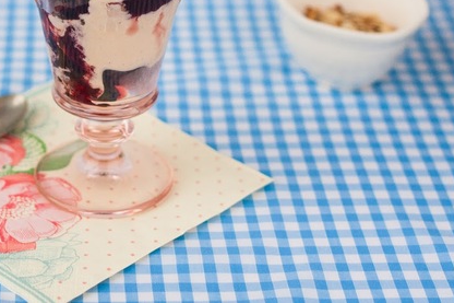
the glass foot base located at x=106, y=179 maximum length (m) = 0.074
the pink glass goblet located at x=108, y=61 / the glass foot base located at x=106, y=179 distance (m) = 0.091
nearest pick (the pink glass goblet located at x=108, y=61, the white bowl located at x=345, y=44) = pink glass goblet
